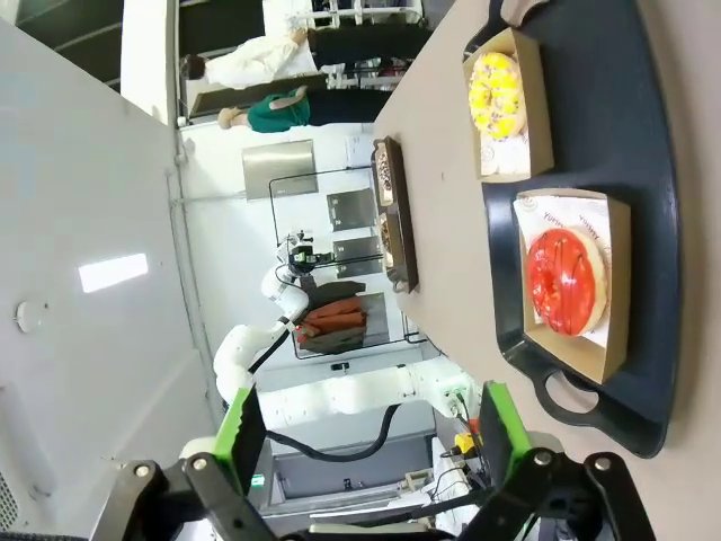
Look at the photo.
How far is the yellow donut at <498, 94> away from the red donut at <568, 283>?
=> Approximately 20 cm.
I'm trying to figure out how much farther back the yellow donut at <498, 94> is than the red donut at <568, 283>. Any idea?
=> Roughly 6 cm.
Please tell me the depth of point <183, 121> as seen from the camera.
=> 430 cm, roughly.
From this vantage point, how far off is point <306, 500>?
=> Maybe 414 cm.
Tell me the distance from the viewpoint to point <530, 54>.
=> Looks like 31 cm.
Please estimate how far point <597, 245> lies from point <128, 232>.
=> 341 cm or so.
